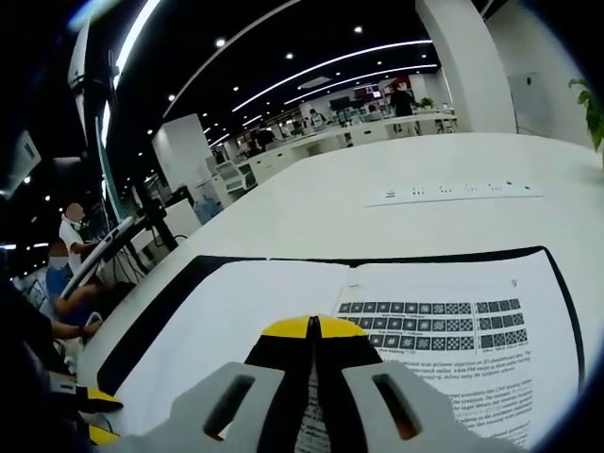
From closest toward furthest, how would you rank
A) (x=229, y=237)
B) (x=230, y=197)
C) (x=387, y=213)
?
(x=387, y=213) → (x=229, y=237) → (x=230, y=197)

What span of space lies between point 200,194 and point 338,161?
13.856ft

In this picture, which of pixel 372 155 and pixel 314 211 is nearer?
pixel 314 211

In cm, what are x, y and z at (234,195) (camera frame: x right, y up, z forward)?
(-125.6, 60.1, 314.1)

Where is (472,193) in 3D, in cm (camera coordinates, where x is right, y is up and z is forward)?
(21.6, 5.0, 19.7)

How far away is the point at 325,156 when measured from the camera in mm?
782

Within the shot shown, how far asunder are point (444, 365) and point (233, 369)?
0.317 feet

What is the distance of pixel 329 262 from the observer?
0.623 ft

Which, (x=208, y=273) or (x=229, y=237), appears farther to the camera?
(x=229, y=237)

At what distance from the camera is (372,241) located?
7.72 inches

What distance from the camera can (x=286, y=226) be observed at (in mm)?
301

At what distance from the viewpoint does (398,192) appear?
27.0cm

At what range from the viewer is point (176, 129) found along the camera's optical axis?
11.106 ft

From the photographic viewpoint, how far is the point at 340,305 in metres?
0.131

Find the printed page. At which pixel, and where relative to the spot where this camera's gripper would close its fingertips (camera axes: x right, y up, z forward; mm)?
(453, 340), offset (74, 3, -50)

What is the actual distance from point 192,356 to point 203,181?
428.9 cm

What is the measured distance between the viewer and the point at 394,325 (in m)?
0.101

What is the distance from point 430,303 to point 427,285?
1.6 cm
